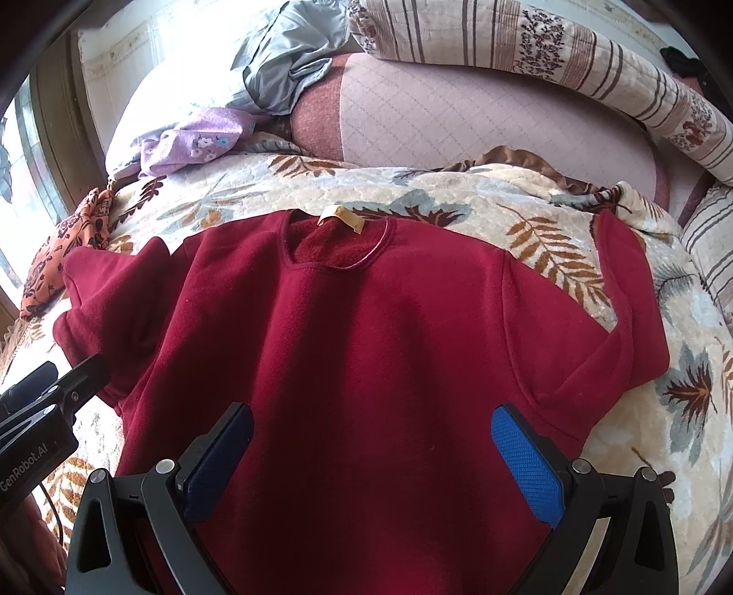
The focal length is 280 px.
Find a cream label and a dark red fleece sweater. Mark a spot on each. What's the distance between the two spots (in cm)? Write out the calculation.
Cream label: pixel (341, 214), depth: about 24.5 cm
Dark red fleece sweater: pixel (366, 347), depth: about 17.1 cm
Difference in the image plane: about 11.7 cm
Depth difference = 24.5 - 17.1 = 7.4 cm
Total distance = sqrt(difference in the image plane^2 + depth difference^2) = sqrt(11.7^2 + 7.4^2) = 13.8 cm
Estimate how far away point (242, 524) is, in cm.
10.5
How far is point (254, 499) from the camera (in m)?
0.112
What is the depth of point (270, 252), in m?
0.214
